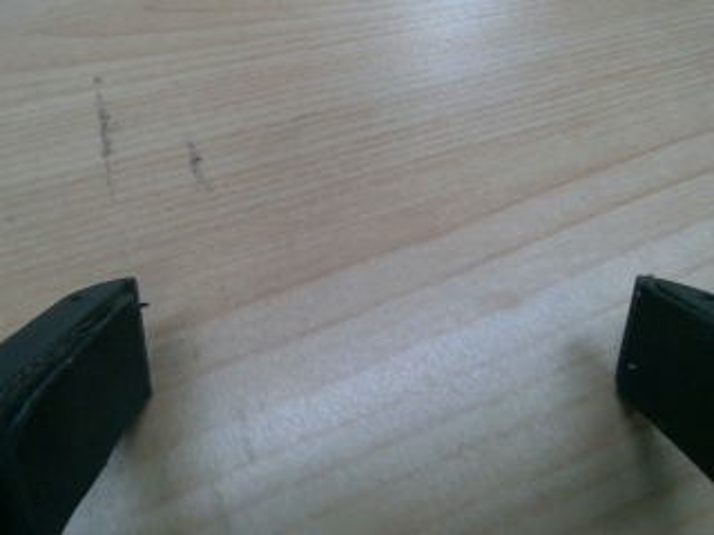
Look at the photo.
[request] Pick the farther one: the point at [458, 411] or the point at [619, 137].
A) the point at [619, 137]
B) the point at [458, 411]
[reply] A) the point at [619, 137]
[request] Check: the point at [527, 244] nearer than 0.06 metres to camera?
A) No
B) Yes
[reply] A) No
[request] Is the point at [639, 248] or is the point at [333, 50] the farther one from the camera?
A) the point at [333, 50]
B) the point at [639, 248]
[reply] A) the point at [333, 50]
